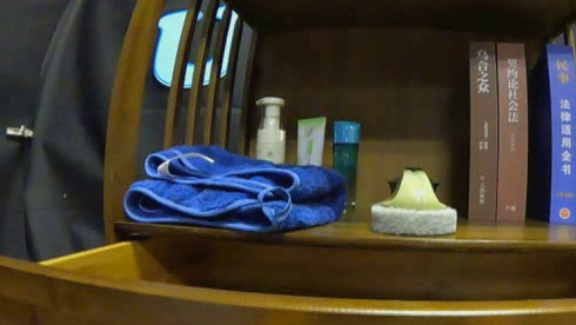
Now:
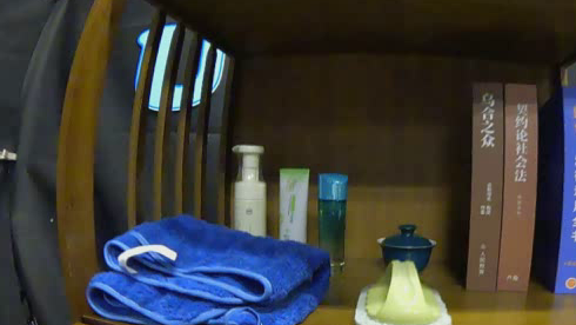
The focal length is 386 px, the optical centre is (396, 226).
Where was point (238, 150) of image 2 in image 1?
[261, 102]
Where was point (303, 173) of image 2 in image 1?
[320, 121]
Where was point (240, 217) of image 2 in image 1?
[262, 158]
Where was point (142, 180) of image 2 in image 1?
[179, 116]
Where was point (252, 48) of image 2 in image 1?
[274, 22]
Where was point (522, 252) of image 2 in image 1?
[518, 184]
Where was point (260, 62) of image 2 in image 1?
[280, 36]
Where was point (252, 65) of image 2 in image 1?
[272, 38]
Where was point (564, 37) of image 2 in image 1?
[549, 10]
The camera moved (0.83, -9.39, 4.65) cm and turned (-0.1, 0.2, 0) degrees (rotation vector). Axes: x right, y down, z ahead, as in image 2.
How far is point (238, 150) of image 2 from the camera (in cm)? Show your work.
Match in image 1: (261, 102)
Lens distortion: too large to triangulate
Estimated depth ≈ 46.8 cm
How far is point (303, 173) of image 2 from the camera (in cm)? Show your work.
Match in image 1: (320, 121)
Lens distortion: too large to triangulate
Estimated depth ≈ 47.6 cm
